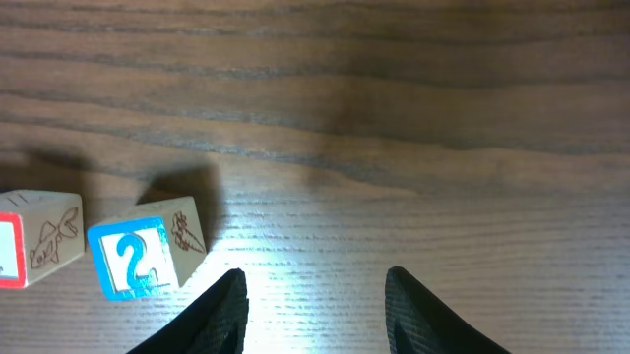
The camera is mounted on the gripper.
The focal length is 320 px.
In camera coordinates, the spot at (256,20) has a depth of 129 mm.
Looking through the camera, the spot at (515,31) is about 127 mm away.
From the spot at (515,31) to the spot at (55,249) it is 207 mm.
